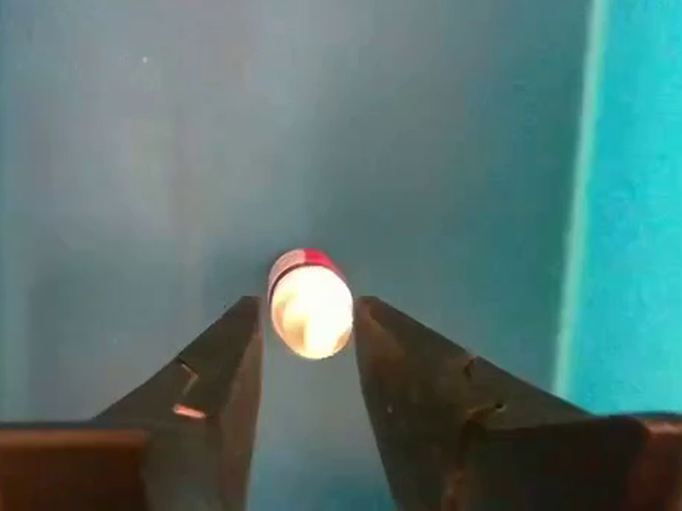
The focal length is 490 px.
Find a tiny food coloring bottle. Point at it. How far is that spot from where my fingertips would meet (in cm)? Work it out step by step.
Where the fingertips would meet: pixel (318, 324), depth ≈ 10.9 cm
Tiny food coloring bottle: pixel (310, 305), depth ≈ 9.5 cm
Forward = object depth - fingertip depth = 9.5 - 10.9 = -1.4 cm
Right of the fingertips ≈ -0.3 cm
Down from the fingertips ≈ -0.6 cm
Distance = √(forward² + right² + down²) = √((-1.4)² + (-0.3)² + (-0.6)²) = 1.6 cm
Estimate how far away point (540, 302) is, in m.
0.137
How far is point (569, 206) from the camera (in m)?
0.134
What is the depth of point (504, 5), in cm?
12.9
